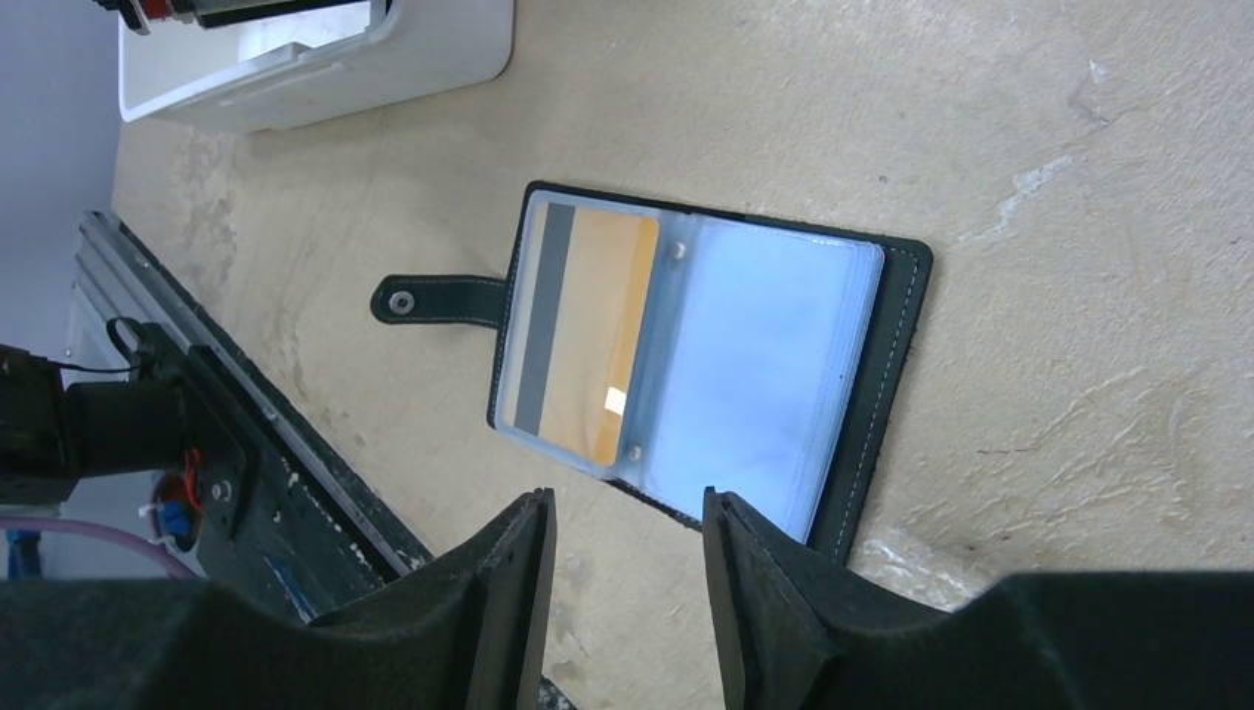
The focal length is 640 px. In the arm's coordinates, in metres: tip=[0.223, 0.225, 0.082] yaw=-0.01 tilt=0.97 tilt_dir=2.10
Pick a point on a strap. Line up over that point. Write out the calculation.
Strap: at (416, 299)
Where the gripper would land: (754, 445)
Offset right in the image ≈ -0.146 m
Offset up in the image ≈ 0.050 m
Image right, in the arm's axes = (cos(yaw), sin(yaw)) = (cos(-0.01), sin(-0.01)) = (1.000, -0.010)
Image up, in the arm's axes = (-sin(yaw), cos(yaw)) = (0.010, 1.000)
Move = offset right × image right + offset up × image up = -0.146 × (1.000, -0.010) + 0.050 × (0.010, 1.000) = (-0.145, 0.051) m
Goal = tip + move = (0.223, 0.225) + (-0.145, 0.051) = (0.078, 0.276) m
Length of the move = √((-0.145)² + 0.051²) = 0.154 m
Lined up before moving (within 0.02 m)? 0.154 ≥ 0.02, so no
